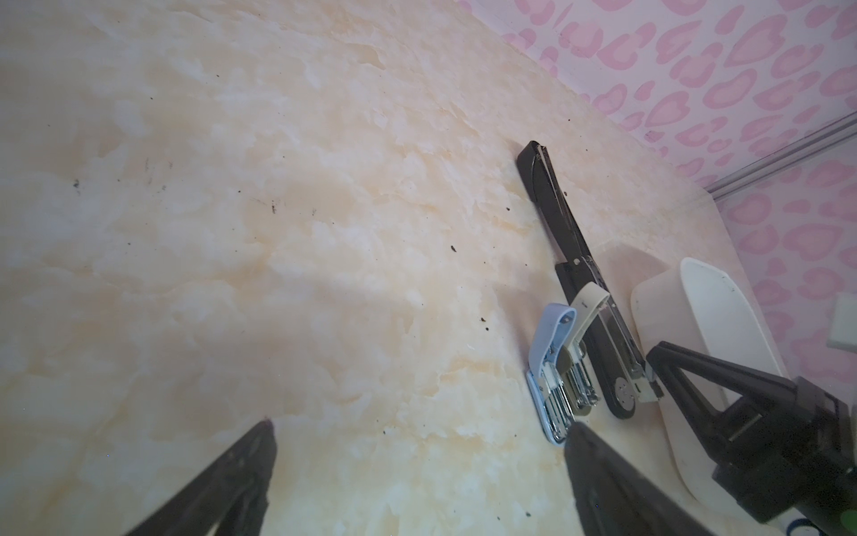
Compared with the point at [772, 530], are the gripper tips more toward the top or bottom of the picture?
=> top
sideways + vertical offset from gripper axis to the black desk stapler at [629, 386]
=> right 20.7 centimeters, down 13.7 centimeters
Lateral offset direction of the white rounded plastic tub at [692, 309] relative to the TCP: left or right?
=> right
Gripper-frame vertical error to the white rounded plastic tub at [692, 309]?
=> down 8.5 centimeters
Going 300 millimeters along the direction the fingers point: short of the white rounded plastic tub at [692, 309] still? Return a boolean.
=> false
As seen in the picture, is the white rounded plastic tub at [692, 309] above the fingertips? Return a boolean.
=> true
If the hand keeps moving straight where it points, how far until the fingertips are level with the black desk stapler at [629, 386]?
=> 14.5 centimeters
